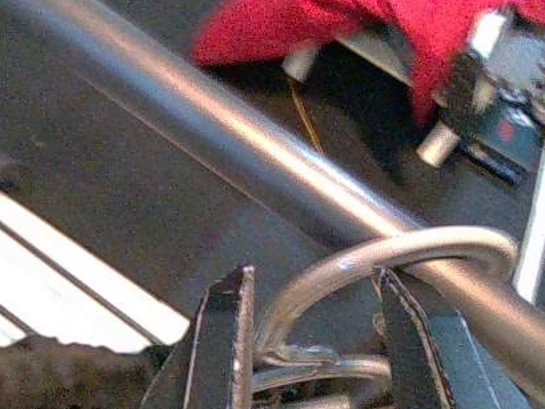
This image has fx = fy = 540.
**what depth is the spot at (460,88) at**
Roughly 104.2 centimeters from the viewpoint.

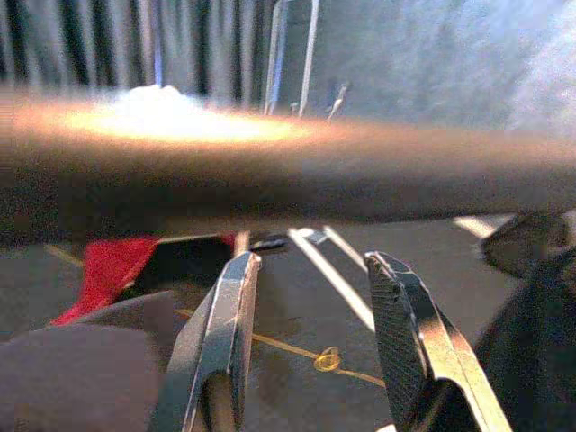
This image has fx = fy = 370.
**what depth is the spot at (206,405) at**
Roughly 6.5 centimeters from the viewpoint.

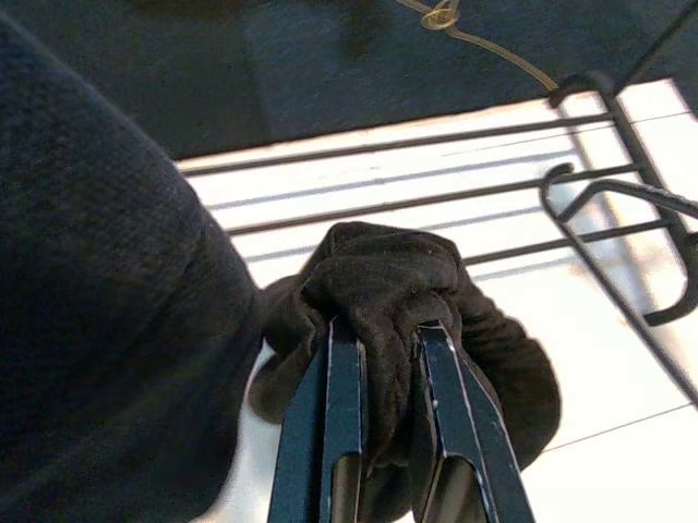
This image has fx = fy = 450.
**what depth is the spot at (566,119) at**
Roughly 90.2 centimeters from the viewpoint.

